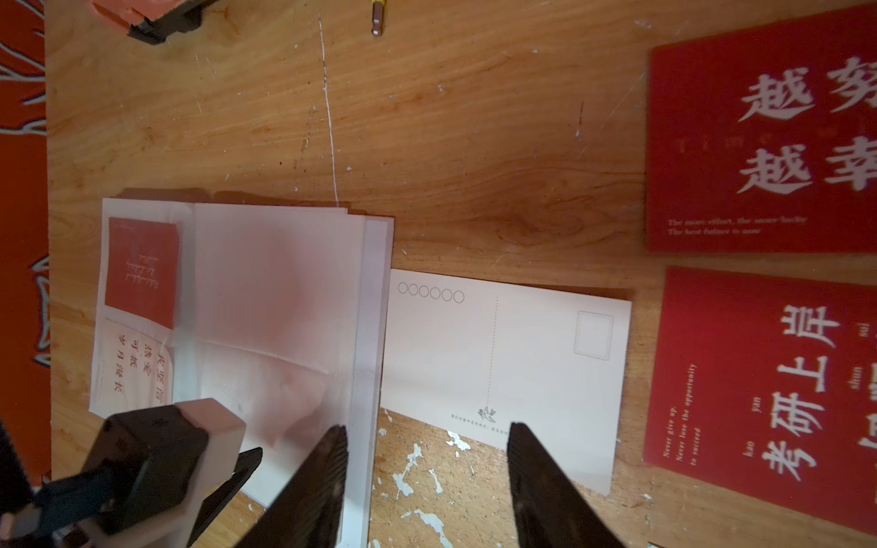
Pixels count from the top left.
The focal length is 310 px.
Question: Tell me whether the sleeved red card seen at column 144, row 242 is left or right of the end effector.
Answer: left

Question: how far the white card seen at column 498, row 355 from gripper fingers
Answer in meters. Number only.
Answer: 0.097

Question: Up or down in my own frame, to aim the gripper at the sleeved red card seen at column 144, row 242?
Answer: down

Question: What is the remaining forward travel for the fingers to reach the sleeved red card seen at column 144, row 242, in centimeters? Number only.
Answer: 22.8

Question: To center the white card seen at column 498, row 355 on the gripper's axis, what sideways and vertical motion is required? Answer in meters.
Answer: right 0.040, then down 0.037

